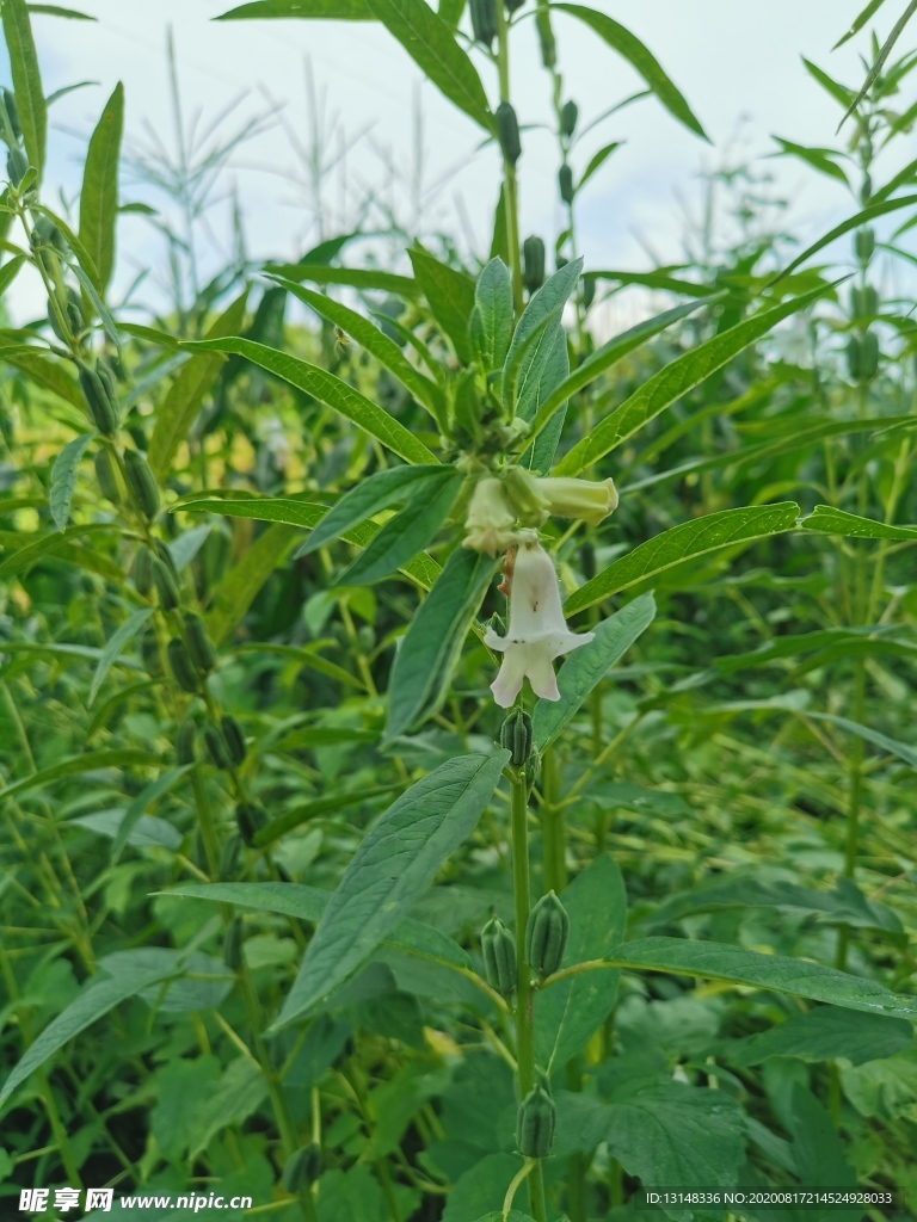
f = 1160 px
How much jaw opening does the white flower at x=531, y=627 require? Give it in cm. 1.8 cm.
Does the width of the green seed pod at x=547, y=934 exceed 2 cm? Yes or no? No.
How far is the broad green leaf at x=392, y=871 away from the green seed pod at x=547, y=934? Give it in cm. 5.5 cm.
